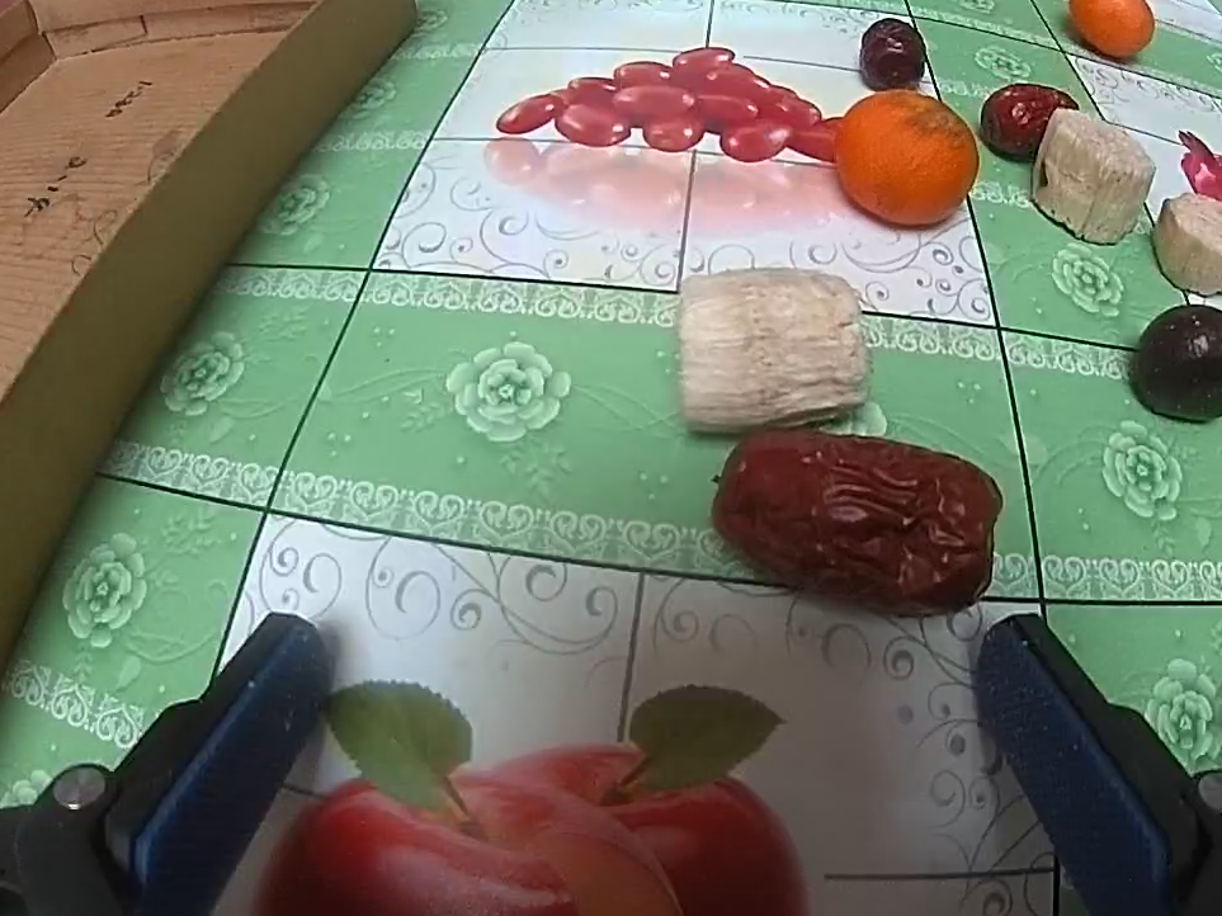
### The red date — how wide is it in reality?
approximately 2.4 cm

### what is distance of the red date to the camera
approximately 10.4 cm

